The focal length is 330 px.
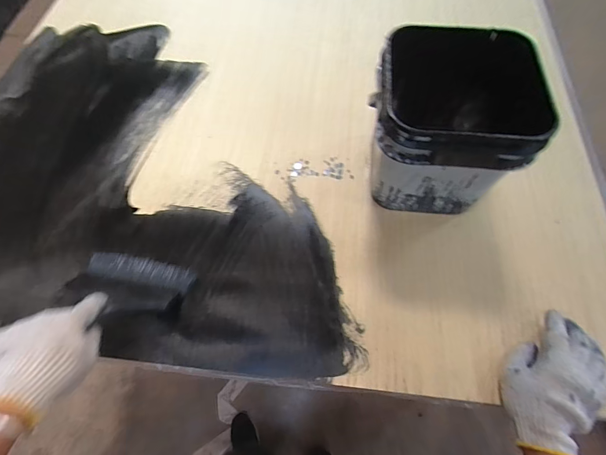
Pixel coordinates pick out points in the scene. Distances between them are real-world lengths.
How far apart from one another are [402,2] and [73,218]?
88.9cm

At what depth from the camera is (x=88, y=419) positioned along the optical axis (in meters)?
1.23

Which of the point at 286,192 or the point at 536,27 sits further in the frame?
the point at 536,27

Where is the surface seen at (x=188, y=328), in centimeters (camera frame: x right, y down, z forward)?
(-17.0, 14.9, 48.5)

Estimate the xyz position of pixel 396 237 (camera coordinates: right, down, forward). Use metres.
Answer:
(0.155, 0.016, 0.541)

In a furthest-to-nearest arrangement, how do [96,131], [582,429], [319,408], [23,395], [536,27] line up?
1. [319,408]
2. [536,27]
3. [96,131]
4. [582,429]
5. [23,395]

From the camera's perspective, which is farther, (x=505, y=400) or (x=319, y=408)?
(x=319, y=408)

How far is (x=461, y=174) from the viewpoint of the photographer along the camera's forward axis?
1.465 ft

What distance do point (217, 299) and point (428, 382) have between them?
0.33 metres

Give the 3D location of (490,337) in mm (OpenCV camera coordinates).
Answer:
(274, 160, 478)

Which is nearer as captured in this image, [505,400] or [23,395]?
[23,395]

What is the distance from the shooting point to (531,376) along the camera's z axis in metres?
0.41

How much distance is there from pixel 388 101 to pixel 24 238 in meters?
0.61

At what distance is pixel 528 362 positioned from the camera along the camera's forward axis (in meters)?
0.43

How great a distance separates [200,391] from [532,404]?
116.0cm

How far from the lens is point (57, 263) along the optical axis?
1.742 ft

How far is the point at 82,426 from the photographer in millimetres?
1219

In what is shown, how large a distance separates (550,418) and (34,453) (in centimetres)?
156.9

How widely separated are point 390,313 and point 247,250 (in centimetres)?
24.5

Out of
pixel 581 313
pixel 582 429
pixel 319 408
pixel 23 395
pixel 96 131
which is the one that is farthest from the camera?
pixel 319 408

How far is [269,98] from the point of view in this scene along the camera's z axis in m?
0.68

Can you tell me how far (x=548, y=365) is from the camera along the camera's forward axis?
0.41 meters

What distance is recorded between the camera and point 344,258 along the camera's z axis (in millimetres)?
530
